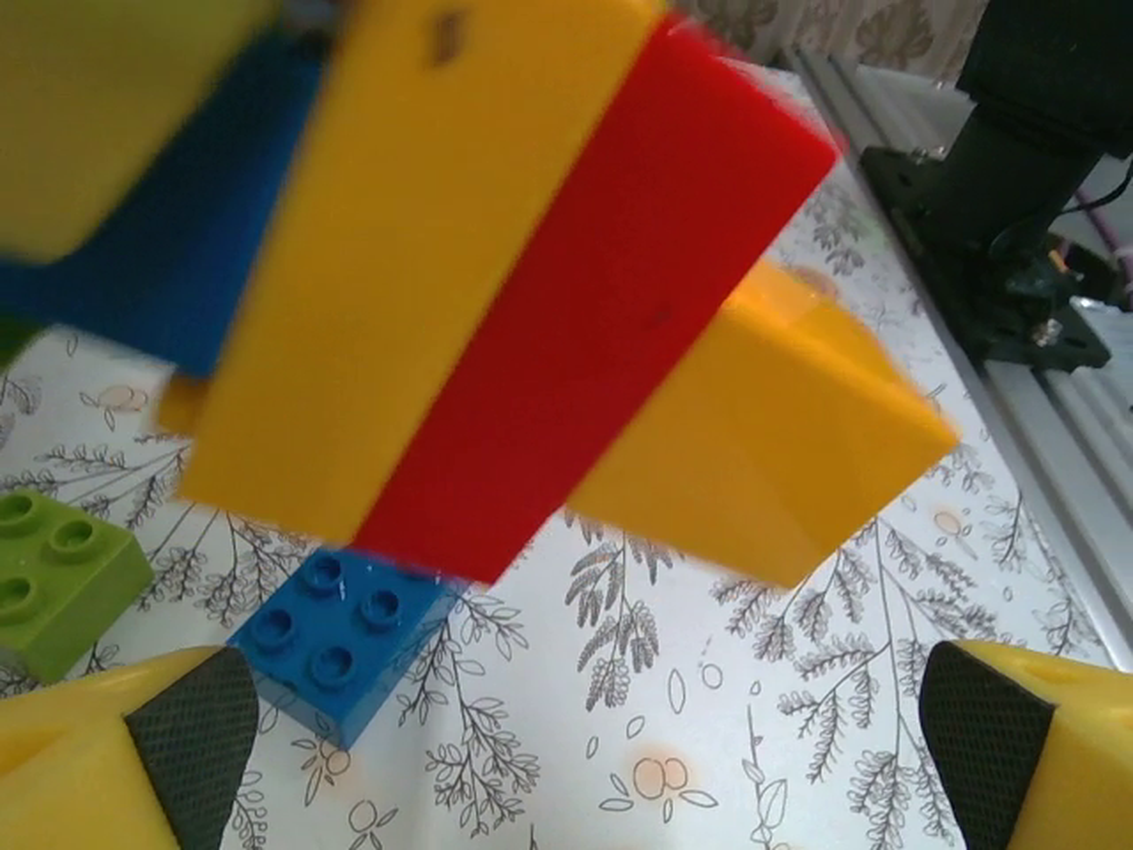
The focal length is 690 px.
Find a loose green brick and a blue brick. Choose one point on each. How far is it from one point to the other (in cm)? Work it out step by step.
Loose green brick: at (52, 572), depth ≈ 15.0 cm
Blue brick: at (347, 641), depth ≈ 15.1 cm
Gap in the image plane ≈ 6.7 cm
Depth gap = 15.1 − 15.0 = 0.1 cm
Total distance = √(gap in the image plane² + depth gap²) = √(6.7² + 0.1²) = 6.7 cm
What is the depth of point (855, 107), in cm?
51.4
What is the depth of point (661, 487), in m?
0.079
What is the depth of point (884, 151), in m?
0.443
